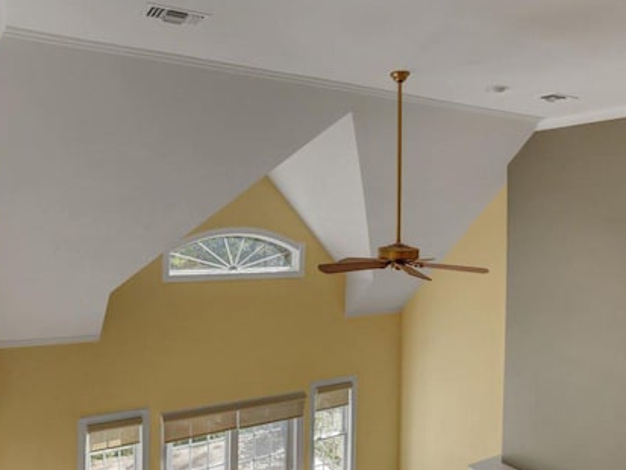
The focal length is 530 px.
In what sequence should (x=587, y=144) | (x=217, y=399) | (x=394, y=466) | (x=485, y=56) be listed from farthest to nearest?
(x=394, y=466) > (x=217, y=399) > (x=587, y=144) > (x=485, y=56)

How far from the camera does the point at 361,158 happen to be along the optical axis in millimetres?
4096

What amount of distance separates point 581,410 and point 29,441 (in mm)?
4719

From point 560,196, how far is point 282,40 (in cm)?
325

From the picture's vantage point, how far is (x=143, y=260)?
3.97 m

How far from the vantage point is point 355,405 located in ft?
21.3

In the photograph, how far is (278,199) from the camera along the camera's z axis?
564cm

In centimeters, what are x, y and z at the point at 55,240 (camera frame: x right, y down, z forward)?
(-174, 4, 349)

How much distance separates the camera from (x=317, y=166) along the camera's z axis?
4.53 meters

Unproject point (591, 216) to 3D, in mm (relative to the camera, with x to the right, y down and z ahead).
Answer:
(2297, -165, 4605)

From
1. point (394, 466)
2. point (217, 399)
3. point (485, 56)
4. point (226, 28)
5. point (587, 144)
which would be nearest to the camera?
point (226, 28)

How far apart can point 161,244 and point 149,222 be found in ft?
0.90

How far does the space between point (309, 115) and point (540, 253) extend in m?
2.73

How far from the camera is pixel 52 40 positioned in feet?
8.36

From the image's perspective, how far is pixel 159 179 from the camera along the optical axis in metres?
3.41

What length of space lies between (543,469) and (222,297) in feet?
11.0

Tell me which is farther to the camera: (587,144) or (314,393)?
(314,393)

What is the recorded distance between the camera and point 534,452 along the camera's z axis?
5143 mm

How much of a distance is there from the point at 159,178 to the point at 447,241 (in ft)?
10.9

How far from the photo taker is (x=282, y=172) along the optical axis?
202 inches

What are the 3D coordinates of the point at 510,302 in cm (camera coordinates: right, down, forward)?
(188, 64, 533)

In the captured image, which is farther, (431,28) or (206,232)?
(206,232)
